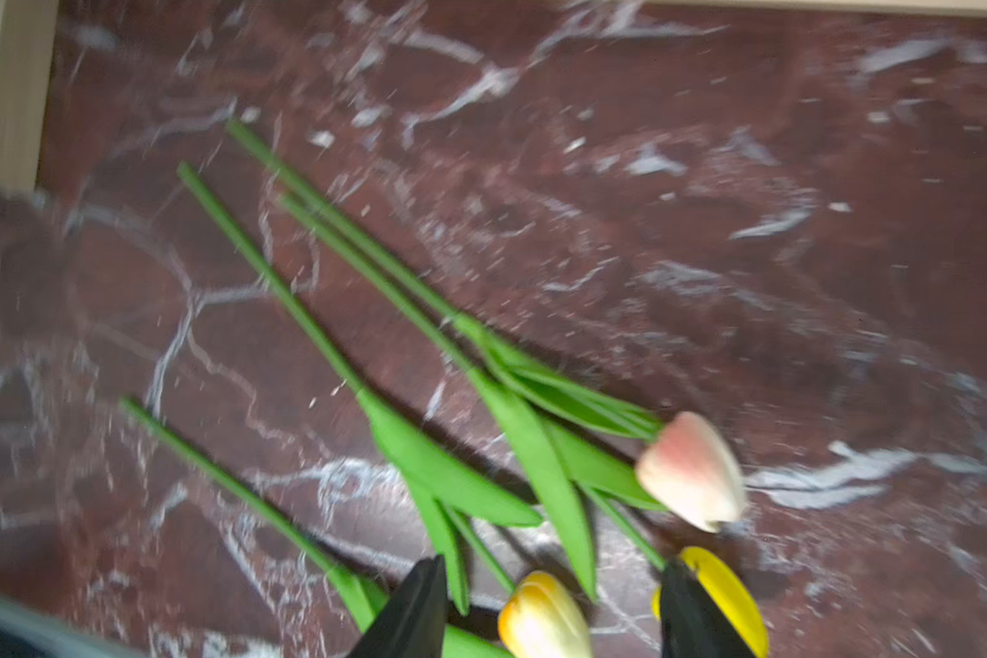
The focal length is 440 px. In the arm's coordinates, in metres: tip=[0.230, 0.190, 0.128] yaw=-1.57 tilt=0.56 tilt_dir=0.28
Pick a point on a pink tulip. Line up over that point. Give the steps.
Pink tulip: at (688, 471)
Spot straight below the gripper: (588, 468)
Error right in the picture ≈ 0.043 m
Error up in the picture ≈ 0.004 m
Picture right, in the arm's axes = (cos(yaw), sin(yaw)) = (cos(-1.57), sin(-1.57)) = (0.001, -1.000)
Picture up, in the arm's axes = (-sin(yaw), cos(yaw)) = (1.000, 0.001)
Move = error right × picture right + error up × picture up = 0.043 × (0.001, -1.000) + 0.004 × (1.000, 0.001) = (0.004, -0.043) m
Goal = tip + move = (0.230, 0.190) + (0.004, -0.043) = (0.234, 0.147) m
Length of the move = √(0.004² + (-0.043)²) = 0.043 m
Lined up to begin with (within 0.02 m)? 0.043 ≥ 0.02, so no
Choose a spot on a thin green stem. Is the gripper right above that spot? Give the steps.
Thin green stem: at (619, 520)
Spot straight below the gripper: (588, 468)
Error right in the picture ≈ 0.015 m
Error up in the picture ≈ -0.023 m
Picture right, in the arm's axes = (cos(yaw), sin(yaw)) = (cos(-1.57), sin(-1.57)) = (0.001, -1.000)
Picture up, in the arm's axes = (-sin(yaw), cos(yaw)) = (1.000, 0.001)
Move = error right × picture right + error up × picture up = 0.015 × (0.001, -1.000) + (-0.023) × (1.000, 0.001) = (-0.023, -0.015) m
Goal = tip + move = (0.230, 0.190) + (-0.023, -0.015) = (0.207, 0.175) m
Length of the move = √((-0.023)² + (-0.015)²) = 0.027 m
Lined up (within 0.02 m)? 0.027 ≥ 0.02, so no
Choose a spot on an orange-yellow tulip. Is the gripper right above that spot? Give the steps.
Orange-yellow tulip: at (542, 627)
Spot straight below the gripper: (588, 468)
Error right in the picture ≈ -0.018 m
Error up in the picture ≈ -0.062 m
Picture right, in the arm's axes = (cos(yaw), sin(yaw)) = (cos(-1.57), sin(-1.57)) = (0.001, -1.000)
Picture up, in the arm's axes = (-sin(yaw), cos(yaw)) = (1.000, 0.001)
Move = error right × picture right + error up × picture up = -0.018 × (0.001, -1.000) + (-0.062) × (1.000, 0.001) = (-0.062, 0.018) m
Goal = tip + move = (0.230, 0.190) + (-0.062, 0.018) = (0.168, 0.208) m
Length of the move = √((-0.062)² + 0.018²) = 0.065 m
Lined up (within 0.02 m)? 0.065 ≥ 0.02, so no
